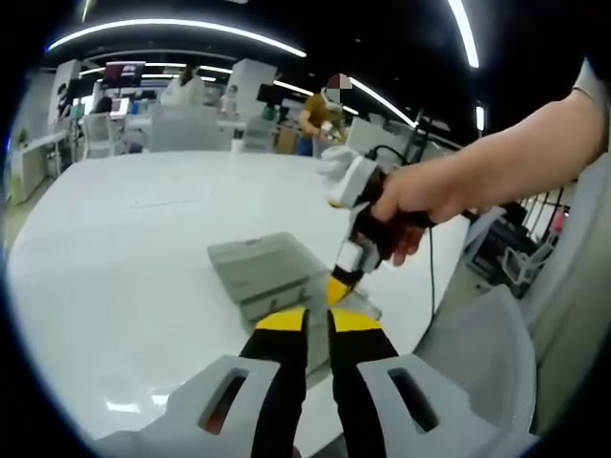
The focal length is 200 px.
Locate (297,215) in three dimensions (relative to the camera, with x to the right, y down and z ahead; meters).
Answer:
(-0.047, -0.018, 0.565)

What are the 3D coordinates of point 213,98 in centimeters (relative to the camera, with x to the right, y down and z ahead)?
(-212.5, -258.8, 330.5)

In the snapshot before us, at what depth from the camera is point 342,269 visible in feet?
0.73

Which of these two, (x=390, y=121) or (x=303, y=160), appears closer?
(x=303, y=160)

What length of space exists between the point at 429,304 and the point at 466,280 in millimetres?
2496

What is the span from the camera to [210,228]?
15.67 inches

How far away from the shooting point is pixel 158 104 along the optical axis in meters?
0.73

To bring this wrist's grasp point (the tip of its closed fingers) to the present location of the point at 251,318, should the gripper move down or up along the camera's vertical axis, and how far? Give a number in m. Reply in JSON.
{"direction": "down", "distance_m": 0.078}

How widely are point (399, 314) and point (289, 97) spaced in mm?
5072

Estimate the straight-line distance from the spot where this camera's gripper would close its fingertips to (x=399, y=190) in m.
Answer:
0.14

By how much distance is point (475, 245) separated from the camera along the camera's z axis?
2.31 metres

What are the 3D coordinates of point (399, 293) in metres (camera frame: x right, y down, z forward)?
(0.178, 0.150, 0.379)

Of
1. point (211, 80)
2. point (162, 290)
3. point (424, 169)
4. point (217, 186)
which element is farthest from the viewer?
point (211, 80)

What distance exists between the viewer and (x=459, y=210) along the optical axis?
16.7 cm

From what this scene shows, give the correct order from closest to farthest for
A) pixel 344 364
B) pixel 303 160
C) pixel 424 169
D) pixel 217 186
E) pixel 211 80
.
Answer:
pixel 344 364 < pixel 424 169 < pixel 217 186 < pixel 303 160 < pixel 211 80

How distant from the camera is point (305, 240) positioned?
46.1 cm

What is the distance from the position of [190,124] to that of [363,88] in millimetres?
4491

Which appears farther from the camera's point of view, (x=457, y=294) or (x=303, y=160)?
(x=457, y=294)

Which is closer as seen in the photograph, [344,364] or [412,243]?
[344,364]

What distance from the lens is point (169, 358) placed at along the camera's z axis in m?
0.15

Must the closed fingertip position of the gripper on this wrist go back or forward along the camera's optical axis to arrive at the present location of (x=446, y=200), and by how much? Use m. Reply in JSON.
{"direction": "forward", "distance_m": 0.042}

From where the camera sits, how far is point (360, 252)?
0.688 ft

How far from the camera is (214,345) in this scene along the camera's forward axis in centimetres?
19.2

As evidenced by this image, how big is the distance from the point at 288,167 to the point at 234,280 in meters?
0.84

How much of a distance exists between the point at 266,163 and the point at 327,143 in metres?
0.77

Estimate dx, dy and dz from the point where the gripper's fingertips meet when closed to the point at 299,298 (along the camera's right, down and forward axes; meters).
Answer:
(-0.021, 0.068, 0.173)

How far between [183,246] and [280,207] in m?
0.31
